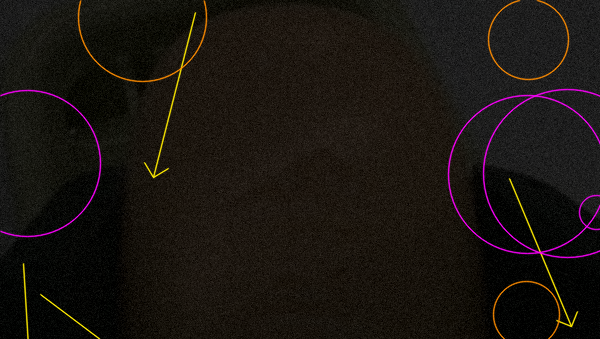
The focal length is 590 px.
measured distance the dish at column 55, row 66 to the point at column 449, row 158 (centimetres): 7.8
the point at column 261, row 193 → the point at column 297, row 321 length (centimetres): 1.7
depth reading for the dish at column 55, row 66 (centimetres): 11.6
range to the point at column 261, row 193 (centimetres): 8.0
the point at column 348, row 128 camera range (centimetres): 8.5
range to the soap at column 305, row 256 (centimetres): 7.8
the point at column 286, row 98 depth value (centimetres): 8.5
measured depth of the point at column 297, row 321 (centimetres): 7.6
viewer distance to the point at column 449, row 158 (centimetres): 9.2
